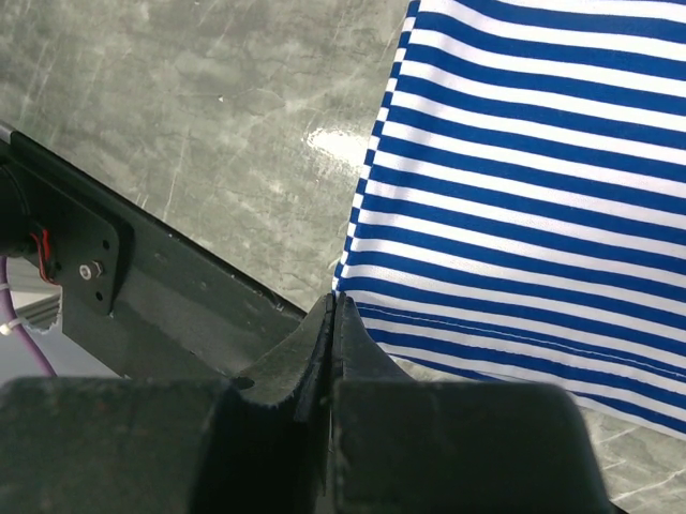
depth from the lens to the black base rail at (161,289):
258 mm
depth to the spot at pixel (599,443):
175 mm
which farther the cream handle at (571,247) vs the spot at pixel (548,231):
Not found
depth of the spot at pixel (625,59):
136 mm
